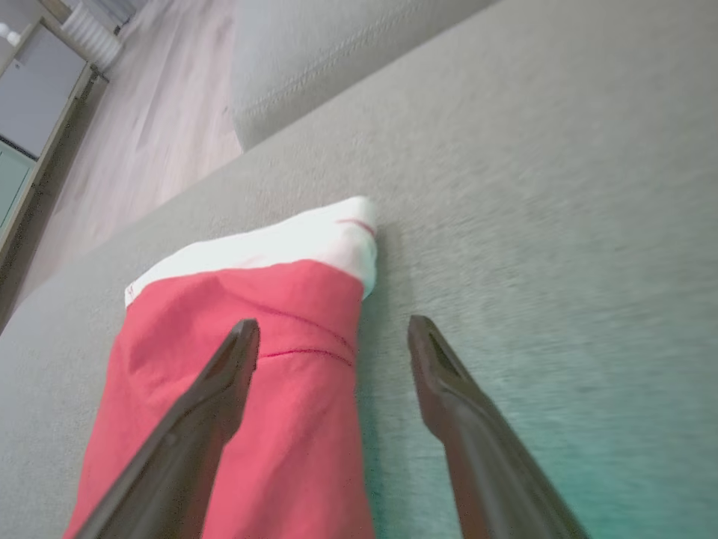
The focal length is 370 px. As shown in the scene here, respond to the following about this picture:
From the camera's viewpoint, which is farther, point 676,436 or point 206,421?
point 676,436

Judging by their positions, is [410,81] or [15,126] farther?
[15,126]

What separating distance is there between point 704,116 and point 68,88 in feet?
9.90

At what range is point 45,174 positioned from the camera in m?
2.22

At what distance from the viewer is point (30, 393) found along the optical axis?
307 millimetres

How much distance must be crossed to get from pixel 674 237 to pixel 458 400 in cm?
9.9

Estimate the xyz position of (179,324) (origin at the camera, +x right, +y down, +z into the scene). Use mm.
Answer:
(-77, 24, 152)

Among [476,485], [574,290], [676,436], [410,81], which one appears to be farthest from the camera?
[410,81]

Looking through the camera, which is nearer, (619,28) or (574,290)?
(574,290)

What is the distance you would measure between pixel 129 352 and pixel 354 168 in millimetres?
149

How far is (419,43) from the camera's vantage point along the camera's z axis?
15.01 inches

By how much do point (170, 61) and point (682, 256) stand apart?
234.1cm

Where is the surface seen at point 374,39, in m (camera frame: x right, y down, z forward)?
(0.015, -0.229, 0.385)

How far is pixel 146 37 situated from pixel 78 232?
1.72 m

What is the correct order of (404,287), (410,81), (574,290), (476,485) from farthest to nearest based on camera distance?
(410,81)
(404,287)
(574,290)
(476,485)

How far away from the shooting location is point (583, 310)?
0.12 meters

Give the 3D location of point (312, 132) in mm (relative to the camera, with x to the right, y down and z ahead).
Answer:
(-33, -95, 264)

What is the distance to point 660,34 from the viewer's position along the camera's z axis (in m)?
0.16

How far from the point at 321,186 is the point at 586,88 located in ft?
0.44

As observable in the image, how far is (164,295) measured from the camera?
160 mm

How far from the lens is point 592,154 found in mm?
149

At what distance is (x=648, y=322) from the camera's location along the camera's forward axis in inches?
4.56

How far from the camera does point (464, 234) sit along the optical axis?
15.8 cm
